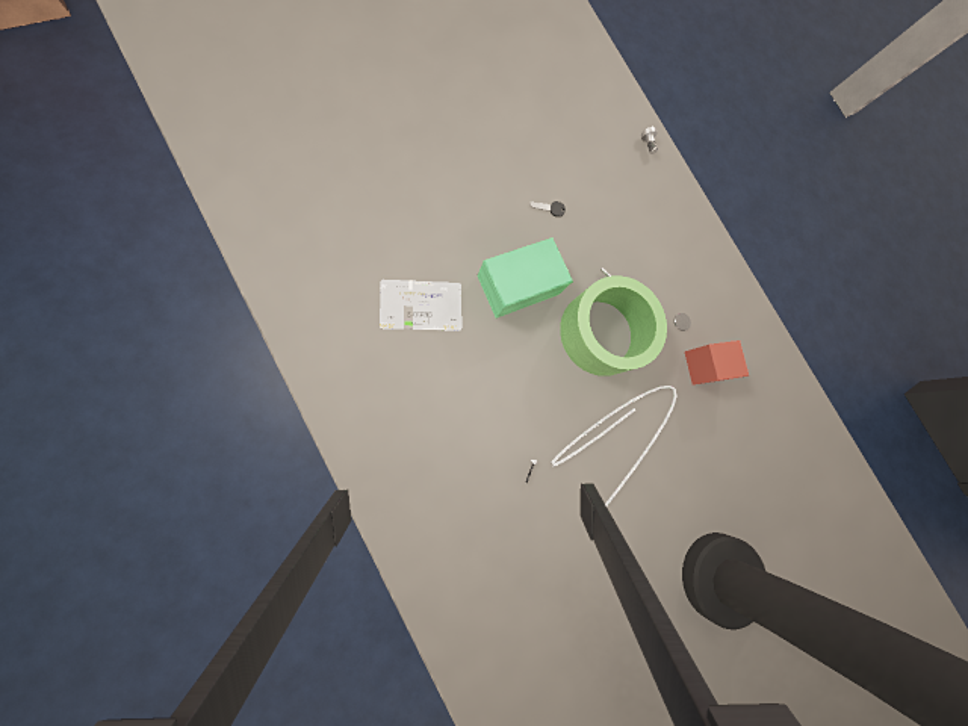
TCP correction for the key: Right by 0.09 metres and up by 0.18 metres
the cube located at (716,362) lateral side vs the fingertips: Right
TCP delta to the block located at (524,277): Right by 0.05 metres, up by 0.10 metres and forward by 0.25 metres
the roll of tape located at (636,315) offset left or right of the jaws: Right by 0.18 metres
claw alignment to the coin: Right by 0.25 metres and up by 0.05 metres
